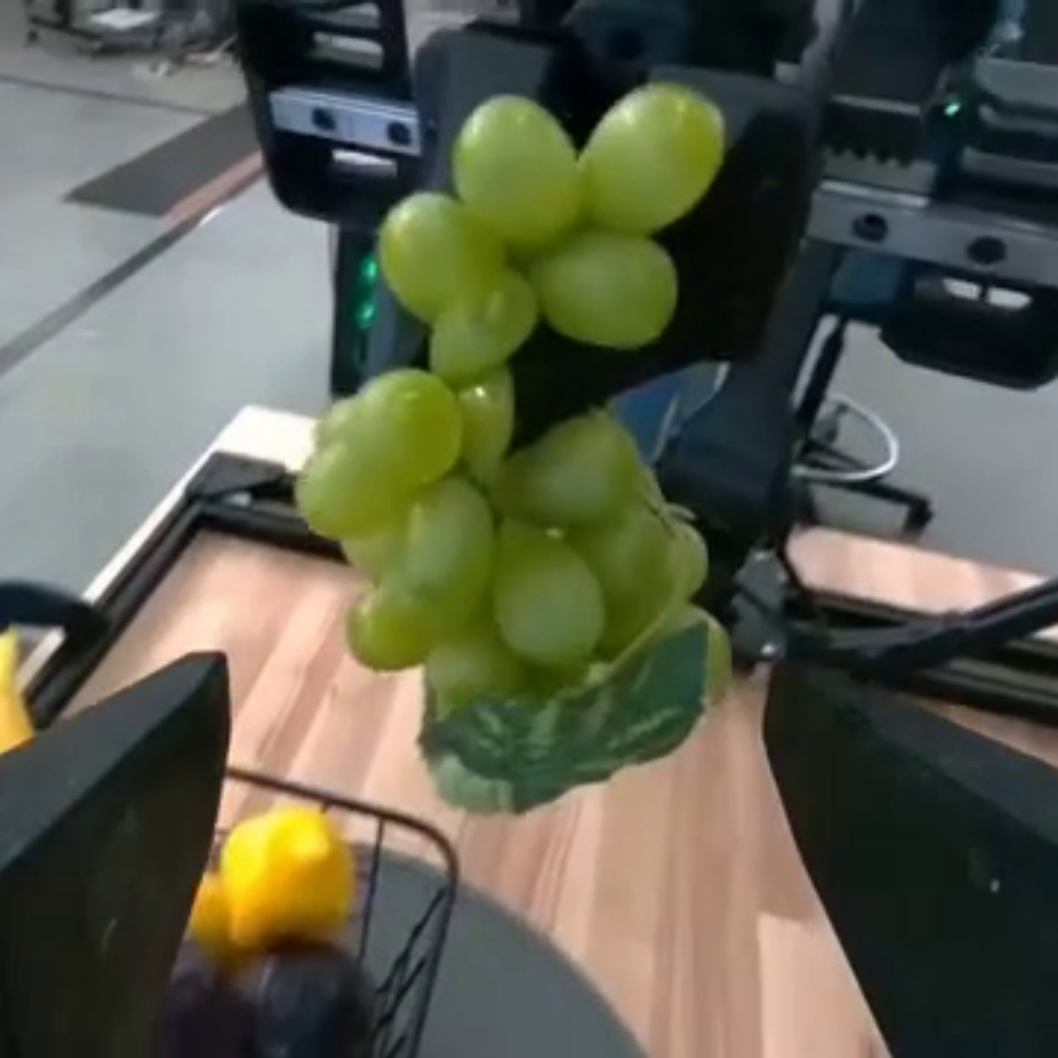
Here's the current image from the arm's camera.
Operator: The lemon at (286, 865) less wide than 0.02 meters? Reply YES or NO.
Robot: NO
